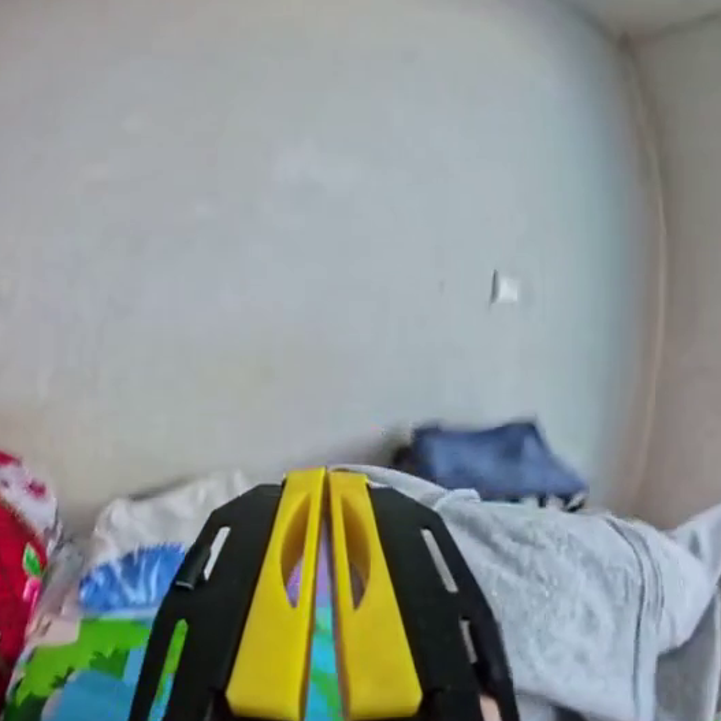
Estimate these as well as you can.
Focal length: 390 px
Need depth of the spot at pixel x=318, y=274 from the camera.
Roughly 1.26 m
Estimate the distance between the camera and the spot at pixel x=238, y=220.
Roughly 1.16 m
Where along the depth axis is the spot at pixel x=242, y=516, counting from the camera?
Roughly 0.09 m
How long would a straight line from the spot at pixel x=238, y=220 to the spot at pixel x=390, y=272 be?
Roughly 0.53 m
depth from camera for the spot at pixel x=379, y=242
Roughly 1.34 m
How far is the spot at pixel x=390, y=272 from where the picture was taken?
Roughly 1.36 m
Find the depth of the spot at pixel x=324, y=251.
Roughly 1.27 m
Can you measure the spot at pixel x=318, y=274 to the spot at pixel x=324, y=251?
Roughly 0.08 m
